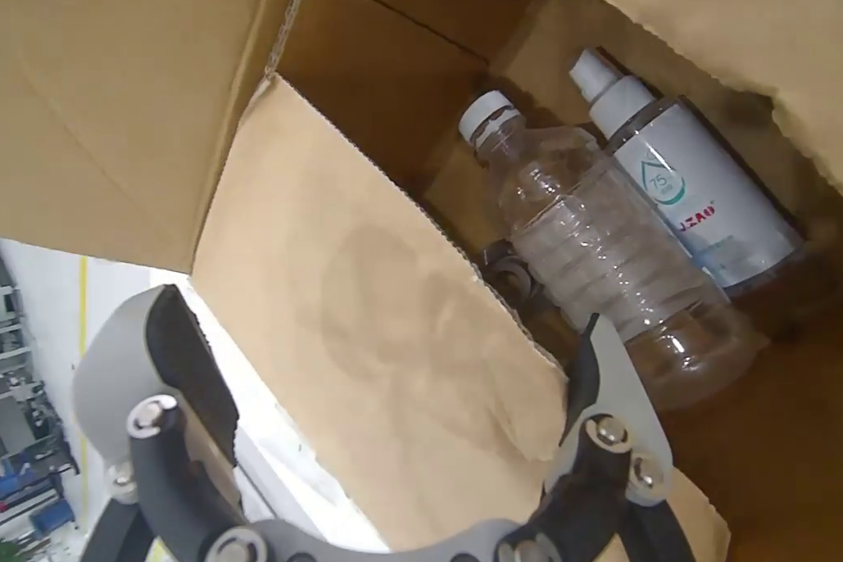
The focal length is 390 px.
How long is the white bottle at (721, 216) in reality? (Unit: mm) approximately 140 mm
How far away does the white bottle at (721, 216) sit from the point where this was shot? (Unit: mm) approximately 175 mm
